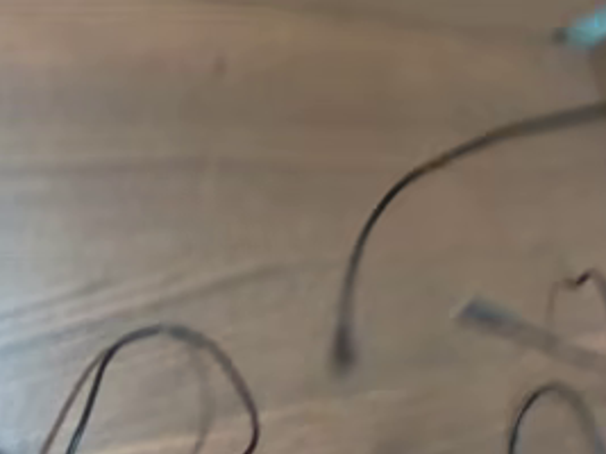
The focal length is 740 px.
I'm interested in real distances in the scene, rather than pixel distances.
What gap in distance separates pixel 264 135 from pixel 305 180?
0.056m

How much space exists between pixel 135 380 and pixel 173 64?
0.274 meters

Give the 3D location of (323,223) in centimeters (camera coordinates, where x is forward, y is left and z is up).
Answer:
(68.9, -1.5, 0.2)

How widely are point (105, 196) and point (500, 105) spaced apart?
538mm

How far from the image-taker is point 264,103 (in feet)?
2.255

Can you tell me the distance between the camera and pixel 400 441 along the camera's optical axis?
0.671 m

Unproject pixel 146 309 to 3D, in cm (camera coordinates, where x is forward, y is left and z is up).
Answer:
(54.6, 11.9, -6.3)

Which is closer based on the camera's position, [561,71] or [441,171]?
[441,171]

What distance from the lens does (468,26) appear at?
92.4 centimetres

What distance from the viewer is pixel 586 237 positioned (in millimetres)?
956

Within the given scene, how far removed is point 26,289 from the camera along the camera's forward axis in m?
0.489

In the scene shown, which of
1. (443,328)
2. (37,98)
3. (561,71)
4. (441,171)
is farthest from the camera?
(561,71)

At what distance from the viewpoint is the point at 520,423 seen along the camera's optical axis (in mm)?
781

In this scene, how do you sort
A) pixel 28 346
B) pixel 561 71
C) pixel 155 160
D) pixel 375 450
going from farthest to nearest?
pixel 561 71 → pixel 375 450 → pixel 155 160 → pixel 28 346

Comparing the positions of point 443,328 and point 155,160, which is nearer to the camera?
point 155,160

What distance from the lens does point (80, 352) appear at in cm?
50.1

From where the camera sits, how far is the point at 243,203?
63.7 centimetres

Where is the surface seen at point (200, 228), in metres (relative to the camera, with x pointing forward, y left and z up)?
(0.601, 0.085, -0.001)

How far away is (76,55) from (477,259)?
462 millimetres

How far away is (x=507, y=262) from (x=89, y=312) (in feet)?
1.616

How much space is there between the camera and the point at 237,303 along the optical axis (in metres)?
0.601

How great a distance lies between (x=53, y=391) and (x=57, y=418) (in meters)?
0.019

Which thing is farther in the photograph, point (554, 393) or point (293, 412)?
point (554, 393)
